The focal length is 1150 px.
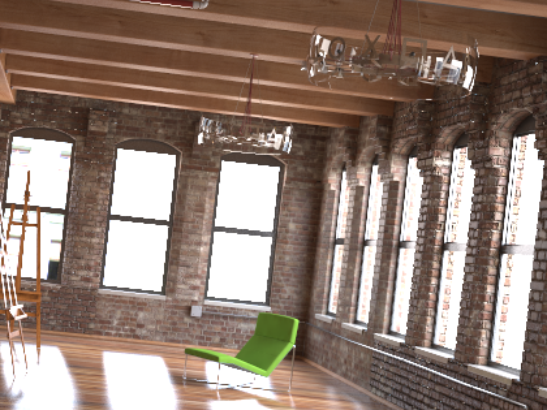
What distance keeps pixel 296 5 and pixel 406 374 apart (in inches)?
183

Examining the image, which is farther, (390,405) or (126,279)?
(126,279)

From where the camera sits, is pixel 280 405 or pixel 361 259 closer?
pixel 280 405

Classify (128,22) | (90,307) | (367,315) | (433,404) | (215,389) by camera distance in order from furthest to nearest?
(90,307)
(367,315)
(215,389)
(433,404)
(128,22)

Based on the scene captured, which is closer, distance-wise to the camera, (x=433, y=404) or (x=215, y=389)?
(x=433, y=404)

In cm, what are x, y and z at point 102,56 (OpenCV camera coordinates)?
(-166, -144, 1112)

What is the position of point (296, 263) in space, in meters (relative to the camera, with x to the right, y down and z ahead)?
(0.31, 0.83, 16.38)

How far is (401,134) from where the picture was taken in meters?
12.7

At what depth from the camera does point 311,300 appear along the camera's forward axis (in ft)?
53.3

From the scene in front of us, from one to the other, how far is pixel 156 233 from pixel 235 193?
4.11ft

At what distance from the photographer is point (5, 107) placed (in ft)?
51.2

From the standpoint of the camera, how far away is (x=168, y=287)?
16.1 meters

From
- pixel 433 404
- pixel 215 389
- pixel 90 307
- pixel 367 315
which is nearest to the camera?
pixel 433 404

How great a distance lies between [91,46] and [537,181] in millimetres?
4356

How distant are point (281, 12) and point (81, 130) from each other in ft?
25.7

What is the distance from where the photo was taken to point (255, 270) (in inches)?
647

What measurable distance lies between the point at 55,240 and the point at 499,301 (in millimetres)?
7675

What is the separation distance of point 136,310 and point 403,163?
4.81 meters

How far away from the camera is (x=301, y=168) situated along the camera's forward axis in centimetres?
1638

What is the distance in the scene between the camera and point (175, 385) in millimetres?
11603

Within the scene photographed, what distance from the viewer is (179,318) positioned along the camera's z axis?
16.1m

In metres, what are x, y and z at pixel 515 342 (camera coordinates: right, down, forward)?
(1.95, 1.13, 9.62)

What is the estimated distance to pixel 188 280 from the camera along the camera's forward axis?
16.1m
